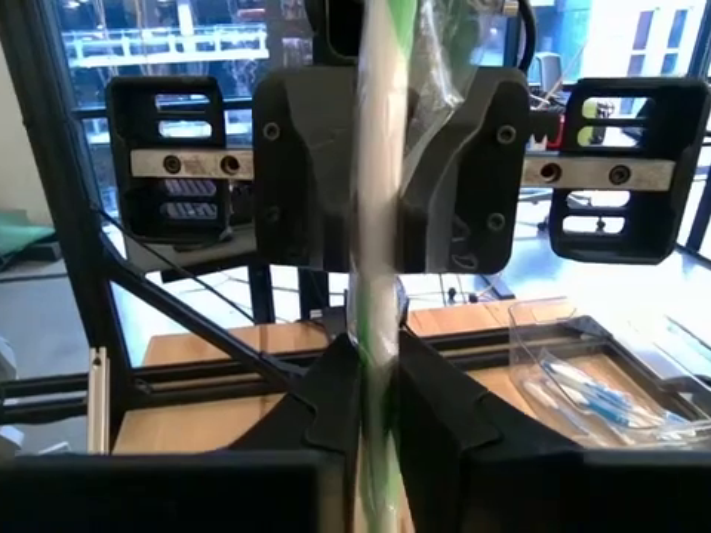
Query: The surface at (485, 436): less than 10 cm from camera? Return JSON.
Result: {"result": true}
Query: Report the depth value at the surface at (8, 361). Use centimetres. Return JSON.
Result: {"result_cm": 119}
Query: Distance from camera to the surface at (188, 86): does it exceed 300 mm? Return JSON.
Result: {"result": false}
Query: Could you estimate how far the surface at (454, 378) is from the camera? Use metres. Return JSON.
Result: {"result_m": 0.08}
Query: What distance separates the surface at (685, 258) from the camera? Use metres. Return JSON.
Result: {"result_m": 3.11}
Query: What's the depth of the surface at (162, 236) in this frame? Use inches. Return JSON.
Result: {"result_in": 7}
